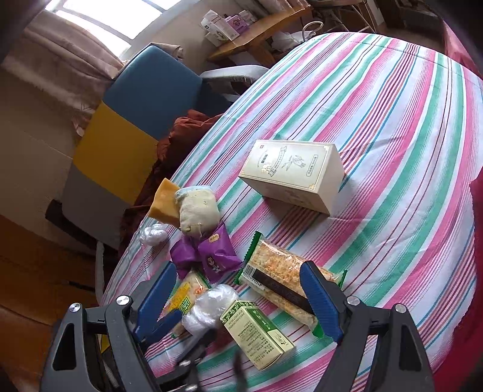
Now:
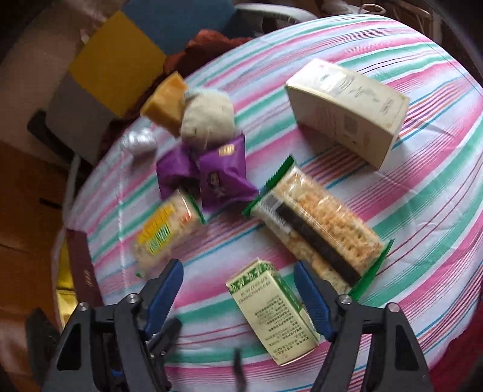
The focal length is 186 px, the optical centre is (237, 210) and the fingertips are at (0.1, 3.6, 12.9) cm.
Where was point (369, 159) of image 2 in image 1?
[319, 210]
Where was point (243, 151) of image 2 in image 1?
[226, 235]
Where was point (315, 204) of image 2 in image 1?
[277, 264]
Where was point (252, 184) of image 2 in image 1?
[238, 257]
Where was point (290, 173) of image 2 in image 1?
[258, 246]
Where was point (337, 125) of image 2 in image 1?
[285, 194]
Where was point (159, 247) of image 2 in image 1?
[184, 313]
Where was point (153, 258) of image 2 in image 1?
[182, 322]
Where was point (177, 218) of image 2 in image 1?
[193, 291]
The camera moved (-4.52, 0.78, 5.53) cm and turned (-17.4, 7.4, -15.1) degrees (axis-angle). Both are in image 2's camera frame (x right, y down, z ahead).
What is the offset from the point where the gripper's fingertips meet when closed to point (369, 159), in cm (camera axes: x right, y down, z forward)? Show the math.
Same point in image 1: (319, 210)
Lens distortion: too large to triangulate
Depth by eye ≈ 12.0 cm
Right of the camera ≈ 10.9 cm
Down from the camera ≈ -4.2 cm
From the fingertips = (right, down, depth) − fingertips = (10.9, -4.2, 12.0) − (0.1, 3.6, 12.9) = (10.8, -7.8, -0.9) cm
Between the fingers? no
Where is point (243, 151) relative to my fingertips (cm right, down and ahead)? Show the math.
Same point in image 1: (226, 235)
Lens distortion: small
With the camera's turn undone = (226, 235) rotated by (17.4, -7.4, 15.1) degrees = (203, 171)
Parallax in x = 203 − 243 = -40 px
Pixels from centre = 203 − 237 = -34 px
Depth = (focal length × move right − pixels from centre × move ahead) ÷ parallax = (186 × (-4.52) − (-34) × 5.53) ÷ (-40) = (-840.72 − (-188.02)) ÷ (-40) = -652.7 ÷ (-40) = 16.3 cm
Right of the camera = (x − centre x) × depth ÷ focal length = (243 − 237) × 16.3 ÷ 186 = 0.5 cm
Down from the camera = (y − centre y) × depth ÷ focal length = (151 − 210) × 16.3 ÷ 186 = -5.2 cm
From the fingertips = (right, down, depth) − fingertips = (0.5, -5.2, 16.3) − (0.1, 3.6, 12.9) = (0.4, -8.8, 3.4) cm
Between the fingers? no
